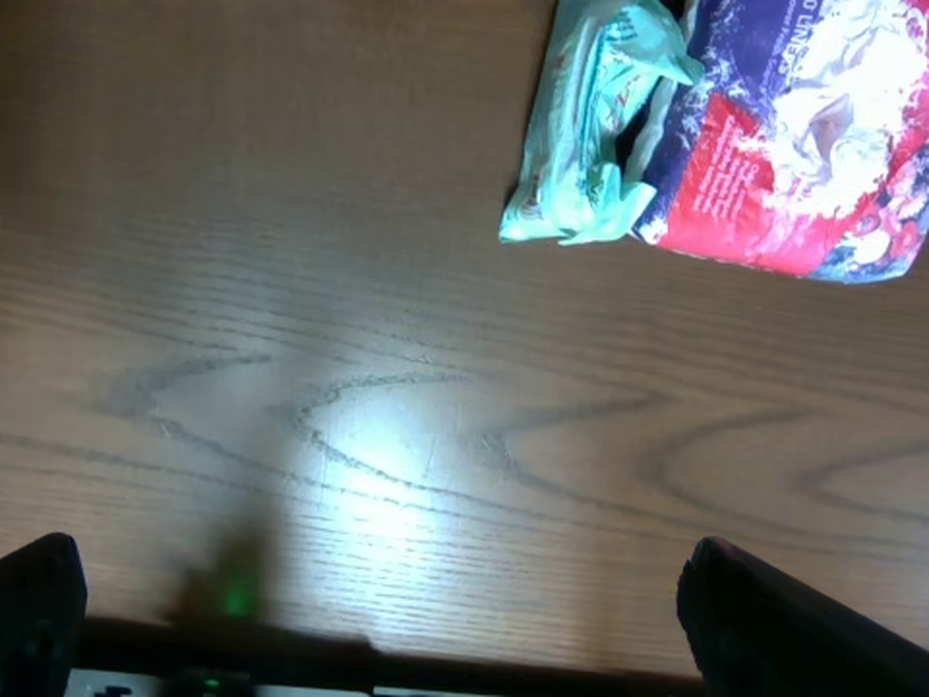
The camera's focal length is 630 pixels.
what's the in-plane offset to the package at pixel (796, 155) from the tool tip's line
Right by 6.6 in, up by 1.3 in

what's the in-plane offset to the green packet from the tool tip's line
Right by 3.7 in, up by 2.8 in

Given the gripper's current pointing direction, how far ahead of the fingertips is the green packet?
8.1 in

How much does the wrist need to advance for the fingertips to be even with the package at pixel (796, 155)?
7.5 in

